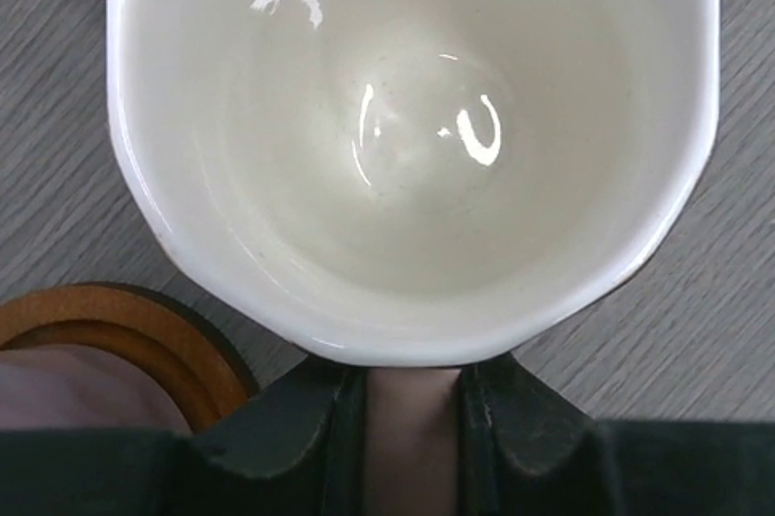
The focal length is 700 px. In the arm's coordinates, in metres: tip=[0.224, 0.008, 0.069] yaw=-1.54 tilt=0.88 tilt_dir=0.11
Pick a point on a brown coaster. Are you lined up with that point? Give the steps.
Brown coaster: at (119, 319)
Where the gripper would land if lowered vertically: (412, 322)
Offset right in the picture ~ -0.092 m
Offset up in the picture ~ -0.006 m
Picture right, in the arm's axes = (cos(yaw), sin(yaw)) = (cos(-1.54), sin(-1.54)) = (0.031, -1.000)
Picture up, in the arm's axes = (-sin(yaw), cos(yaw)) = (1.000, 0.031)
Move = offset right * picture right + offset up * picture up = -0.092 * (0.031, -1.000) + (-0.006) * (1.000, 0.031) = (-0.009, 0.092) m
Goal = tip + move = (0.224, 0.008) + (-0.009, 0.092) = (0.215, 0.100) m
Distance to move = sqrt((-0.009)**2 + 0.092**2) = 0.092 m
Lined up (within 0.02 m)? 0.092 >= 0.02, so no
